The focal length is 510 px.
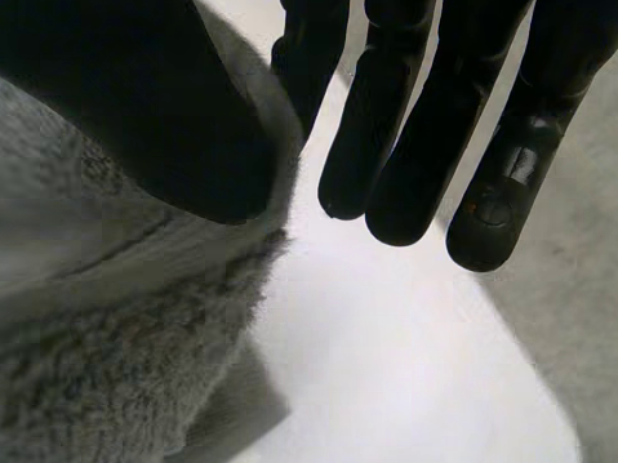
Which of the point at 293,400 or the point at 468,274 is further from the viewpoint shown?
the point at 468,274

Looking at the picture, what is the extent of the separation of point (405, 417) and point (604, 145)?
14.72 inches

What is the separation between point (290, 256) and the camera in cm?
48.2

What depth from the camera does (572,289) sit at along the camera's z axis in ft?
1.995

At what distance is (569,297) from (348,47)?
437 millimetres

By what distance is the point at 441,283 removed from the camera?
609mm

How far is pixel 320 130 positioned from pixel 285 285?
0.795 feet

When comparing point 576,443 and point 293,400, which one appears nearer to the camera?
point 293,400

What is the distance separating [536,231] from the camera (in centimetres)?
61.8

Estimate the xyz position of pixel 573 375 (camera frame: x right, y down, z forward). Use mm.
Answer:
(339, 185, 630)

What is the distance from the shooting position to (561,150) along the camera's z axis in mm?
582

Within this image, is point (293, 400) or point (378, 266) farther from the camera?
point (378, 266)

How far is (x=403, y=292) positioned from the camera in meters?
0.551

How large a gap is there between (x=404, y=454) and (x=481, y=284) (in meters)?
0.321

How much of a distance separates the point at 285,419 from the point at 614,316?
44.2 centimetres

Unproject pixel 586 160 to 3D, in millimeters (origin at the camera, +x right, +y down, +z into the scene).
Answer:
(315, -80, 569)

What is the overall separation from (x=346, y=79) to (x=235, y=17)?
17.1 centimetres

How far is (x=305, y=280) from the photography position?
47.4 centimetres

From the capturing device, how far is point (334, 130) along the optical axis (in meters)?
0.644

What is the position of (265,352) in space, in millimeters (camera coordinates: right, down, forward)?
(-34, 94, 391)

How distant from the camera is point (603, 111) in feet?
1.802
